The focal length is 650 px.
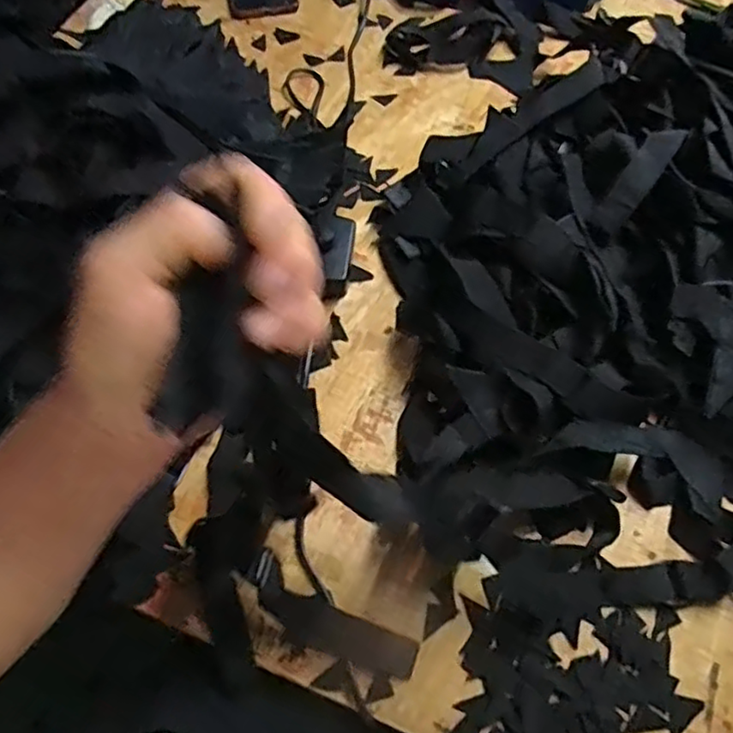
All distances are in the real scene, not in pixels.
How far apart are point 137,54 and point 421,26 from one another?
14.83 inches

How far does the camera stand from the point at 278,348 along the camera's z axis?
23.5cm

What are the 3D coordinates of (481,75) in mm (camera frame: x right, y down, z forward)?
(128, -325, 727)

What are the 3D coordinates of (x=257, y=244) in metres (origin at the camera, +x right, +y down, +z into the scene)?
(-0.037, -0.041, 0.219)

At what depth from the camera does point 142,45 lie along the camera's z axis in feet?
1.718

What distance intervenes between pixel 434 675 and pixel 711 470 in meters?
0.259

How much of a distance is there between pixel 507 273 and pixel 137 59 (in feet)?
1.102

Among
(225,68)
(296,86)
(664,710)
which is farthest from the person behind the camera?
(296,86)

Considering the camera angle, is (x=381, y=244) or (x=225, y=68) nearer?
(x=225, y=68)

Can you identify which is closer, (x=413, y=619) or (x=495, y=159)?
(x=413, y=619)

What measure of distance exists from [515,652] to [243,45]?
2.218 ft

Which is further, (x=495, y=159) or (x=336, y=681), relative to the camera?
(x=495, y=159)

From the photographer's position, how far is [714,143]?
1.658 ft

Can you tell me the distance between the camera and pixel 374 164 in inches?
25.94

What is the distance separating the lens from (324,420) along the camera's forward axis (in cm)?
53.2

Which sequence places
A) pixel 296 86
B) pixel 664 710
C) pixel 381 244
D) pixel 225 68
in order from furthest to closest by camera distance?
pixel 296 86, pixel 381 244, pixel 225 68, pixel 664 710

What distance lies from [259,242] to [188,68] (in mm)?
377

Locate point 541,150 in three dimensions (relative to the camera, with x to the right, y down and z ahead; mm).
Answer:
(150, -186, 562)

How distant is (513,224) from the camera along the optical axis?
19.90 inches

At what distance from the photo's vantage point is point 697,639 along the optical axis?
0.469 metres

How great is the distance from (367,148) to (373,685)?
0.496 m

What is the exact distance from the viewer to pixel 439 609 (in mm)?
469

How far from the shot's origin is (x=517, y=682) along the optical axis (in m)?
0.449
